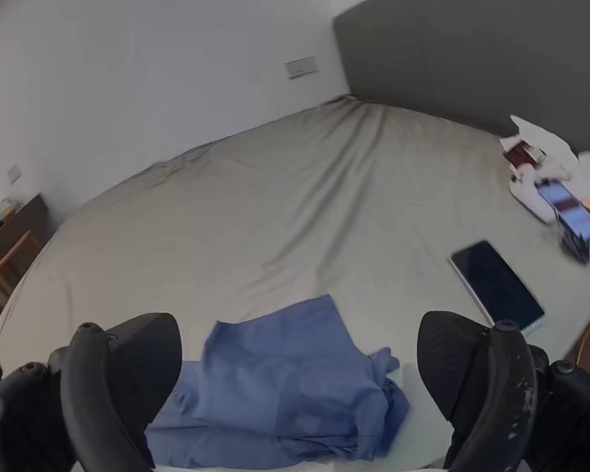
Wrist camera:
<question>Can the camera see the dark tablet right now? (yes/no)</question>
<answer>Yes</answer>
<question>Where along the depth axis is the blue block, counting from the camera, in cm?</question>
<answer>Not found</answer>
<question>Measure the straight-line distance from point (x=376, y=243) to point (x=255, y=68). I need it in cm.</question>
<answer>125.1</answer>
